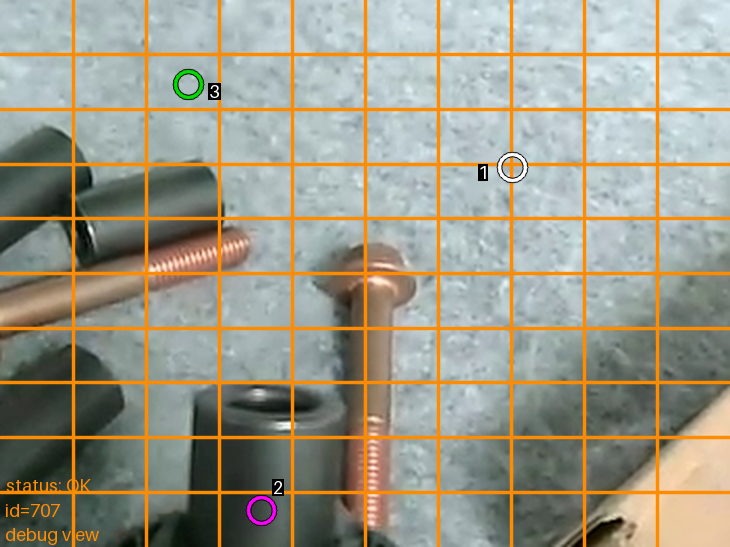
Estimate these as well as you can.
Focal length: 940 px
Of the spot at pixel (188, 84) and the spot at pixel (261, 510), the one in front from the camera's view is the spot at pixel (261, 510).
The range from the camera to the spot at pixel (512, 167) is 27.2 cm.
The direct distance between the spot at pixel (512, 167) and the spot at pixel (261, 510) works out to 17.8 cm.
